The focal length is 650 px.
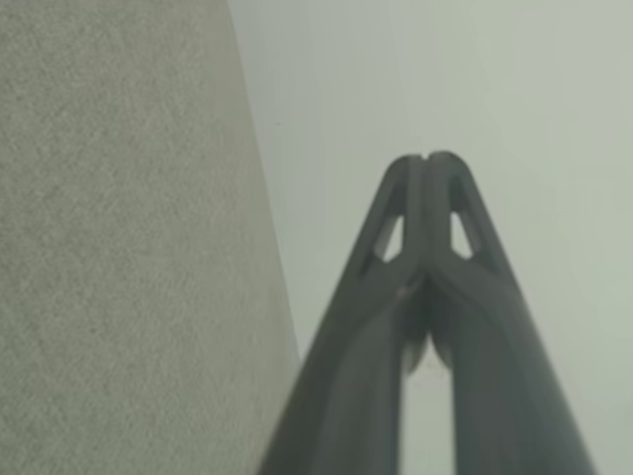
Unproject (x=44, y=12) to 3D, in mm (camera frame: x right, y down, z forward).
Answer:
(-86, -72, 219)

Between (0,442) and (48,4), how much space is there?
13.5 centimetres

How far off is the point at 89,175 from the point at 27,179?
0.099 ft

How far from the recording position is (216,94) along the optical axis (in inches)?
13.76

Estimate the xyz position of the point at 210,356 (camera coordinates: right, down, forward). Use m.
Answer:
(-0.052, 0.058, 0.364)

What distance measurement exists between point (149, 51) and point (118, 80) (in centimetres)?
2.8

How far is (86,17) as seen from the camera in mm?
239

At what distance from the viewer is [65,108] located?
23.3 centimetres

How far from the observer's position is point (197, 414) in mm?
353

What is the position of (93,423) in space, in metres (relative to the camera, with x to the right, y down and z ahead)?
(-0.078, 0.065, 0.268)

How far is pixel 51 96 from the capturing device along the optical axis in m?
0.227

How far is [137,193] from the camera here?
282 mm

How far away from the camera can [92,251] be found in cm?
25.6

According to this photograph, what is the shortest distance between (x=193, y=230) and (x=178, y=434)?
0.306 ft

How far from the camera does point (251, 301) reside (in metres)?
0.423

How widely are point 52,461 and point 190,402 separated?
0.101 m

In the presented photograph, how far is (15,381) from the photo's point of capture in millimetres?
228
